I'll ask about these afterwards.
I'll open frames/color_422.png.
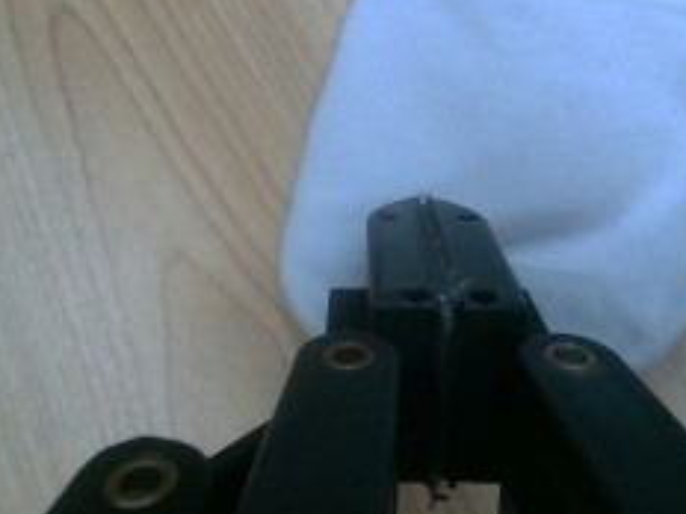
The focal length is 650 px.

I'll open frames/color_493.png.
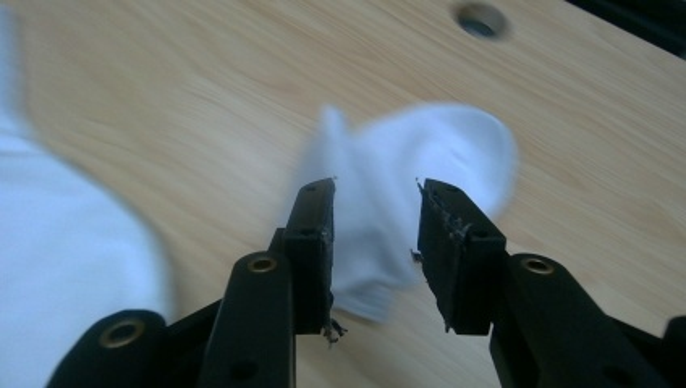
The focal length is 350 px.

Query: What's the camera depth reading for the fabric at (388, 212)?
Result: approx. 20 cm
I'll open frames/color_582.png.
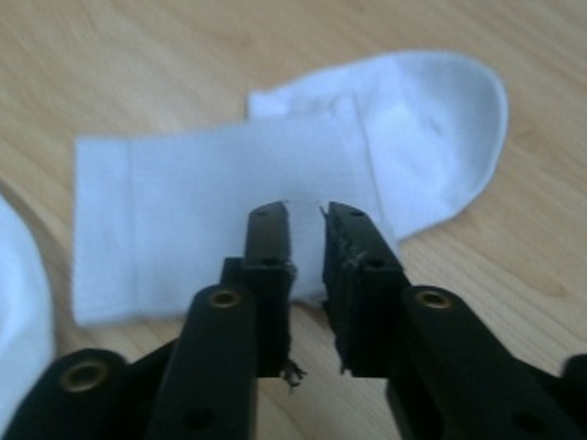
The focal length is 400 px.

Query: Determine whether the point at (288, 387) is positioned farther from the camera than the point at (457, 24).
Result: no
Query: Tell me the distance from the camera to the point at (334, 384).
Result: approx. 14 cm
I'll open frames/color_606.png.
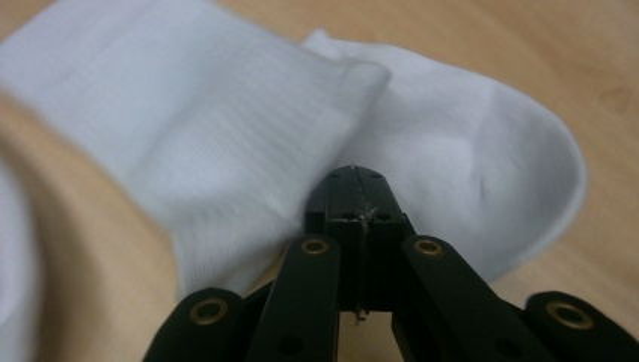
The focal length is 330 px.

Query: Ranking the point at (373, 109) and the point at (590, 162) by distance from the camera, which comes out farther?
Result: the point at (590, 162)
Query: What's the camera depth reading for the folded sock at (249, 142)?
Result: approx. 10 cm
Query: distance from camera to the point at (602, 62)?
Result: approx. 14 cm
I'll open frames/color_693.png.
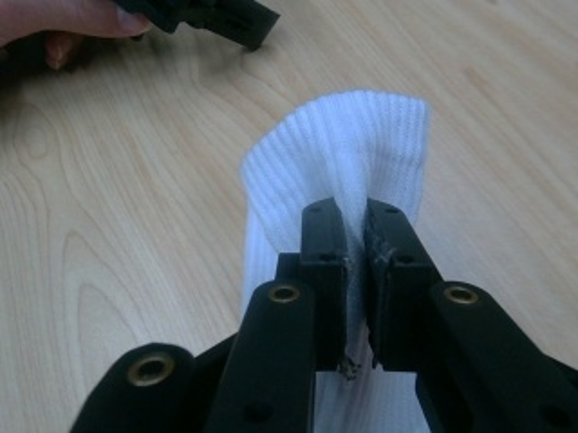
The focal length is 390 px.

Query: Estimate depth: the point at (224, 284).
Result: approx. 17 cm
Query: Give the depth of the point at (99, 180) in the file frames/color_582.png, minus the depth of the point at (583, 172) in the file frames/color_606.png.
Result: 2 cm
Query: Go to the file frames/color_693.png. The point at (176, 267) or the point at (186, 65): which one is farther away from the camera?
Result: the point at (186, 65)
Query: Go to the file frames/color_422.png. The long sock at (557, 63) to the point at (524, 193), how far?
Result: approx. 4 cm
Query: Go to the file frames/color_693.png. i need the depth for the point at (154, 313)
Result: approx. 17 cm
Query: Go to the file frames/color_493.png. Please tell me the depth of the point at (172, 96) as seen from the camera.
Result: approx. 22 cm
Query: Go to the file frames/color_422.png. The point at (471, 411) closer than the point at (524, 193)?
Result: yes
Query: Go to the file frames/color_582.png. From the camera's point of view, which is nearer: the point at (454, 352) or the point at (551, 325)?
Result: the point at (454, 352)
